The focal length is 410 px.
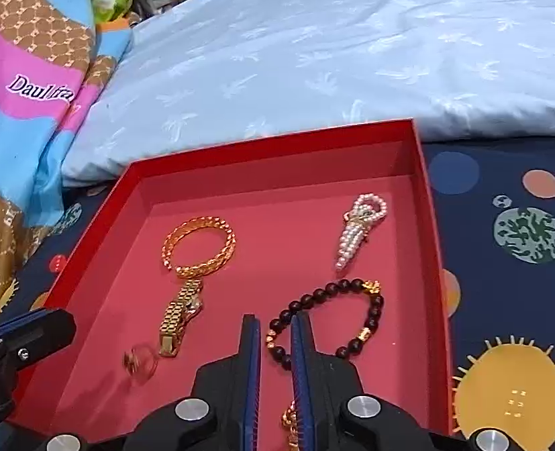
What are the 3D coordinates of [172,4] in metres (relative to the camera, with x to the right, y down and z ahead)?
(-0.294, -0.623, 1.030)

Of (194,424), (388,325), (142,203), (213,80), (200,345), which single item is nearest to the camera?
(194,424)

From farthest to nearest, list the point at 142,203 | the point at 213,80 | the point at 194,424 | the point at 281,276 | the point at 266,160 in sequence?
1. the point at 213,80
2. the point at 142,203
3. the point at 266,160
4. the point at 281,276
5. the point at 194,424

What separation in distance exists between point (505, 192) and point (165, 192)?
10.99 inches

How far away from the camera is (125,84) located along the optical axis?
557mm

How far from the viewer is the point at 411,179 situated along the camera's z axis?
0.299m

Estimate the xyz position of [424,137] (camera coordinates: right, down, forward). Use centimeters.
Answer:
(12.0, -7.2, 32.0)

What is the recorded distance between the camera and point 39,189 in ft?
1.331

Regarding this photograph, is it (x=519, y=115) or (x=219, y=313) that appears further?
(x=519, y=115)

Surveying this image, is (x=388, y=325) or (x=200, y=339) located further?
(x=200, y=339)

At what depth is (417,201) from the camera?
0.273 meters

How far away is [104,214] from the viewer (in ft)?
1.006

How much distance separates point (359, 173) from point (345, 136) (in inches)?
1.27

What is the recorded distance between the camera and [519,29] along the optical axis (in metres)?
0.399

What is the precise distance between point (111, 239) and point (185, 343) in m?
0.117

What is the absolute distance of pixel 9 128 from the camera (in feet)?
1.462

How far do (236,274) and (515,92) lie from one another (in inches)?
10.75

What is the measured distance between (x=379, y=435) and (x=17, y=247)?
42.5cm

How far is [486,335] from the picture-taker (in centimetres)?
19.8

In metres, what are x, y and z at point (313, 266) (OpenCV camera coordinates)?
(0.023, 0.026, 0.269)

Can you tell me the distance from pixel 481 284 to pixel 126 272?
257 mm

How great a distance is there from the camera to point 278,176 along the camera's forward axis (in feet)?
1.079
